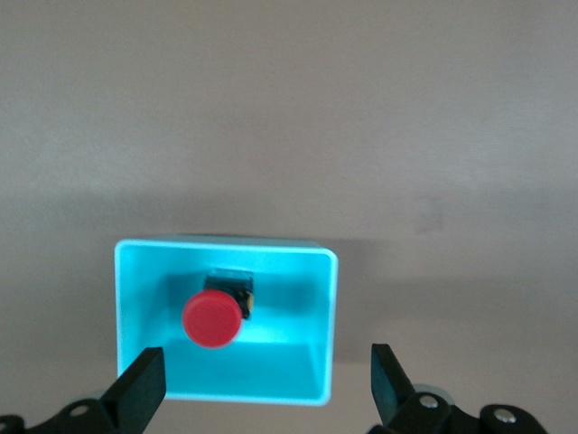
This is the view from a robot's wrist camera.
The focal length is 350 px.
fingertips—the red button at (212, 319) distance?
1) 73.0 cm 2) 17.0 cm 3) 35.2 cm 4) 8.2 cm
4
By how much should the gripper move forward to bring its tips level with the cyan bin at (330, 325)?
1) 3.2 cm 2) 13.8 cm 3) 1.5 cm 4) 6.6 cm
4
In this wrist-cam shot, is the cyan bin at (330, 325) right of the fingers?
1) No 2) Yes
2
